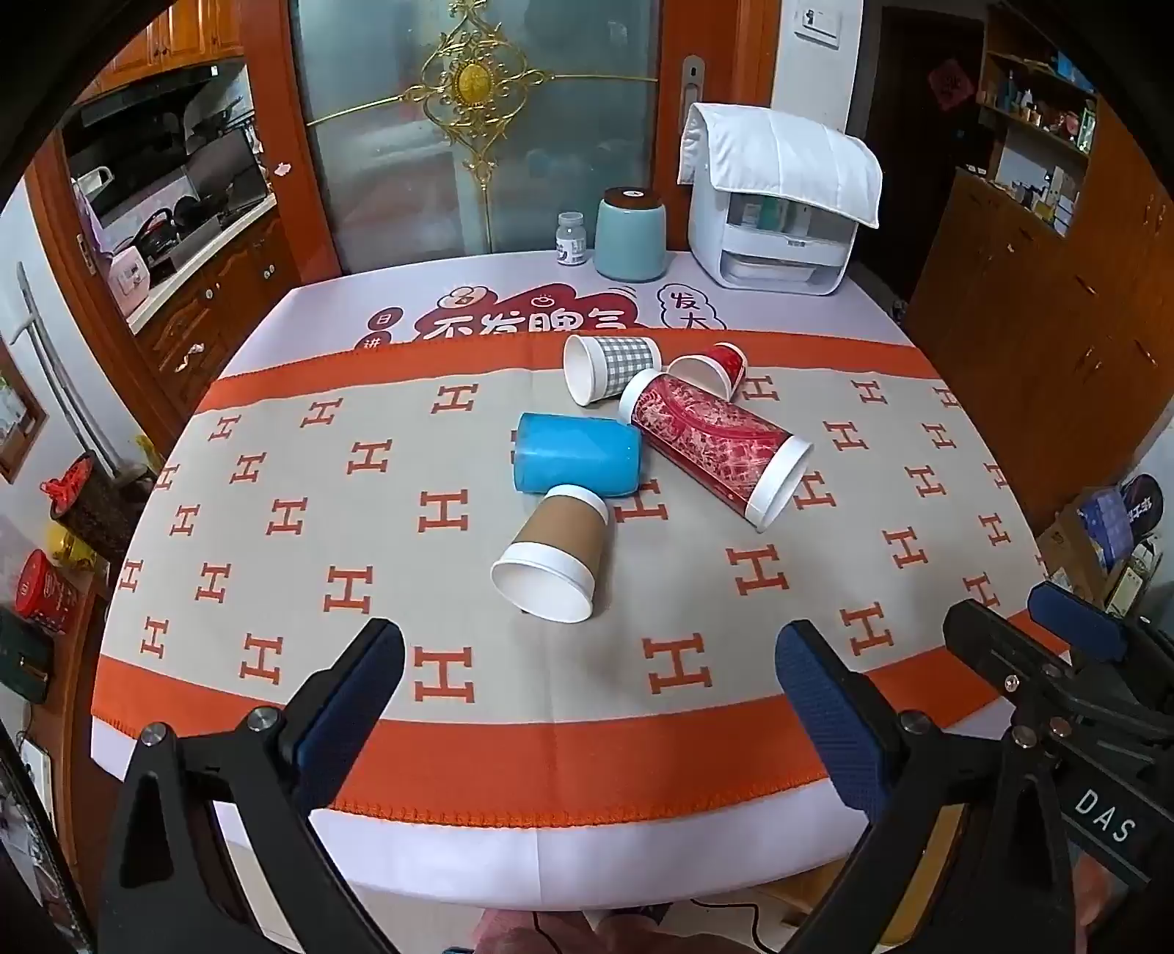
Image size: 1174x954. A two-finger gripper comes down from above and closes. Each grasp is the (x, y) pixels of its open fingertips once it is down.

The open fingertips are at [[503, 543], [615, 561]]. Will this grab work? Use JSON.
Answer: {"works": true}

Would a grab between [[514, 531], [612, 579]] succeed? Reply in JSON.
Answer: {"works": true}

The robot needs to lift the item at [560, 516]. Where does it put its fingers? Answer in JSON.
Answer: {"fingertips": [[516, 528], [613, 569]]}

